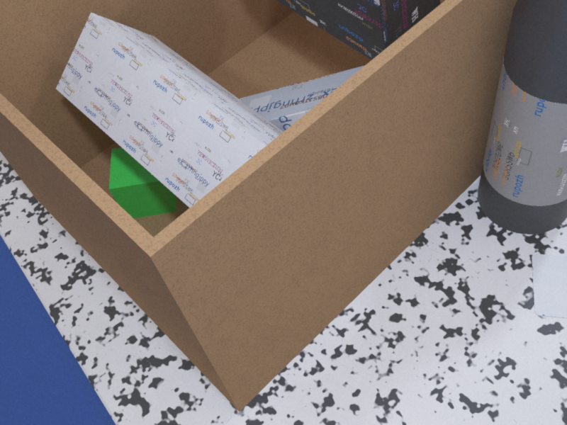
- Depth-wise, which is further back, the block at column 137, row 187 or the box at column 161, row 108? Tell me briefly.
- The block is more distant.
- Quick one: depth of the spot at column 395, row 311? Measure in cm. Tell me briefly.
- Roughly 50.0cm.
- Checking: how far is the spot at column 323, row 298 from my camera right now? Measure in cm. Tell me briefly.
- Its depth is about 46.4cm.
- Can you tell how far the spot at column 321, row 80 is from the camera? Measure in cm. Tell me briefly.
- Close to 52.5cm.
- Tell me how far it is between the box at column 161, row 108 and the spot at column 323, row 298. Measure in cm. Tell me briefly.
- ~18.1cm
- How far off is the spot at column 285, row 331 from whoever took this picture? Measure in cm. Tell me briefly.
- Roughly 44.8cm from the viewpoint.
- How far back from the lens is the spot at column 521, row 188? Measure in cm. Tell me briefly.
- The depth is 48.0cm.
